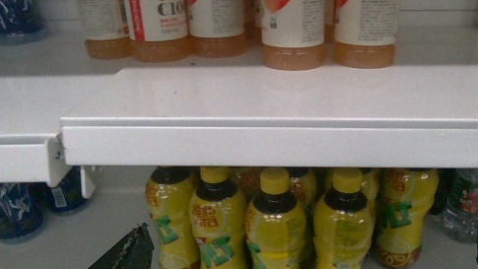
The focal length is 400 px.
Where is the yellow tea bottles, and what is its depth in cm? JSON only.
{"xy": [277, 243], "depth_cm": 41.8}
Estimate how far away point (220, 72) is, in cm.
38.5
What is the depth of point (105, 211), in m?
0.691
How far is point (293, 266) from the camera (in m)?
0.450
